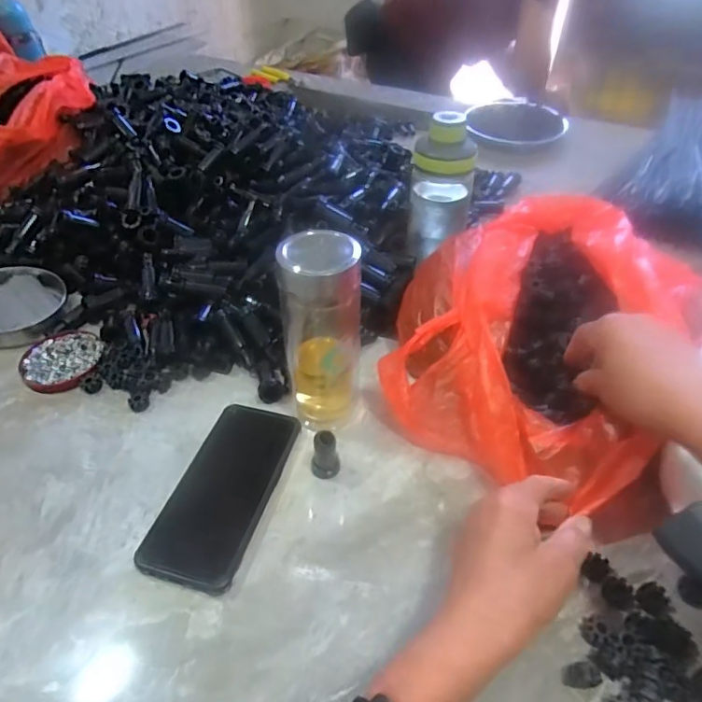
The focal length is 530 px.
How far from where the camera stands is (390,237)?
0.655m

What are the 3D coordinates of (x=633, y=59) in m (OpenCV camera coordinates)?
(0.895, -0.925, 1.683)

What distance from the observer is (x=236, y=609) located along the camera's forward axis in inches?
14.92

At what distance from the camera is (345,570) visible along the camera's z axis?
400 millimetres

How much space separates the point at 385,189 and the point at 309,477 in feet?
1.314

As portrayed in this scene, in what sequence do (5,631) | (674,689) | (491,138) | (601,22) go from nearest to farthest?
1. (674,689)
2. (5,631)
3. (491,138)
4. (601,22)

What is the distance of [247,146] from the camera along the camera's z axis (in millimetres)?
703

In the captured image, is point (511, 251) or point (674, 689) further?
point (511, 251)

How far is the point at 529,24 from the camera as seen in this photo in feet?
4.675

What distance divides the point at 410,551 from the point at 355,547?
0.043m

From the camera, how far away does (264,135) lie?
716 millimetres

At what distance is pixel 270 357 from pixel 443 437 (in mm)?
194

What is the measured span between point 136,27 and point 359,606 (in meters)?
1.633

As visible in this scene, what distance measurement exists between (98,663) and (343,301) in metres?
0.303

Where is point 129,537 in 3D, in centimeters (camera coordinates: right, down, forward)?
(-17.5, 14.7, 41.9)

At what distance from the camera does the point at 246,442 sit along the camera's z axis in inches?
18.49

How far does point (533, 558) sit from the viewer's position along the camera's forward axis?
0.312 m

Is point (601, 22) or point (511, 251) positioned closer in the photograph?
point (511, 251)

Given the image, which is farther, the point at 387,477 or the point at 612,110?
the point at 612,110

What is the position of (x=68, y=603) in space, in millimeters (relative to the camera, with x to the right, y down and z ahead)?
(-205, 183, 385)

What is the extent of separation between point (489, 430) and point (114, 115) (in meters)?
0.684

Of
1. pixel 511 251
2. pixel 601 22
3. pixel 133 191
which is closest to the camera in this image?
pixel 511 251

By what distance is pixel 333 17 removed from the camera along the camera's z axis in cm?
211.7
